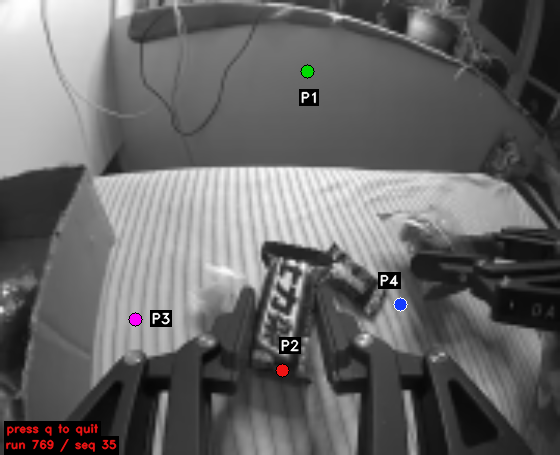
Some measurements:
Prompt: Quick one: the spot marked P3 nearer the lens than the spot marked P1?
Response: Yes

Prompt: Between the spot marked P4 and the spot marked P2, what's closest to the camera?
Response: The spot marked P2

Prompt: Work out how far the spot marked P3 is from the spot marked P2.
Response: Approx. 9.2cm

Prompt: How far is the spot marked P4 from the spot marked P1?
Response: Approx. 48.9cm

